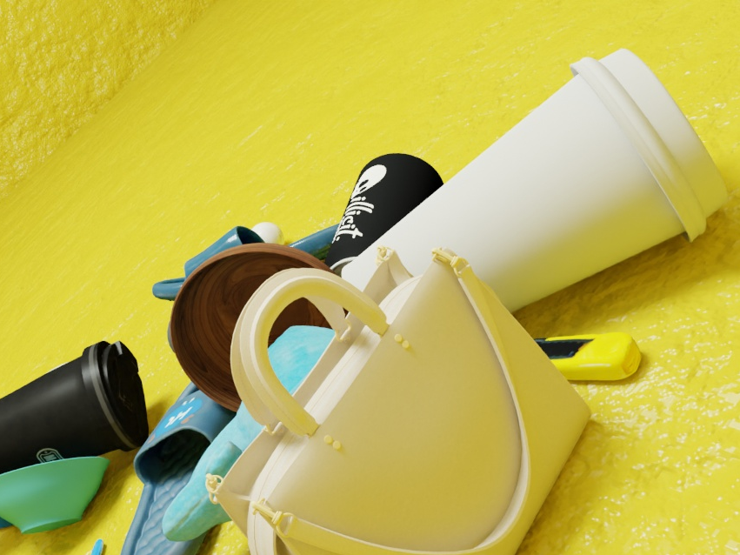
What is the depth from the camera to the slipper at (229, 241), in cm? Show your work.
Opposite edges: (152, 286), (334, 236)
Physical size across the view ~ 18.6 cm
Size in pixels = sqrt((334 - 152)**2 + (286 - 236)**2) = 189 px
Focal length ~ 800 px
Distance = focal length * physical size / size in pixels = 800 * 18.6 / 189 = 78.7 cm
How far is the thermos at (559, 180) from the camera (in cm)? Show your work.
Opposite edges: (360, 289), (630, 51)
Physical size across the view ~ 23.7 cm
Size in pixels = sqrt((630 - 360)**2 + (289 - 51)**2) = 360 px
Distance = focal length * physical size / size in pixels = 800 * 23.7 / 360 = 52.7 cm
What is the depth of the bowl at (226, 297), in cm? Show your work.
Opposite edges: (191, 382), (322, 261)
Physical size across the view ~ 14.0 cm
Size in pixels = sqrt((322 - 191)**2 + (382 - 261)**2) = 178 px
Distance = focal length * physical size / size in pixels = 800 * 14.0 / 178 = 62.9 cm
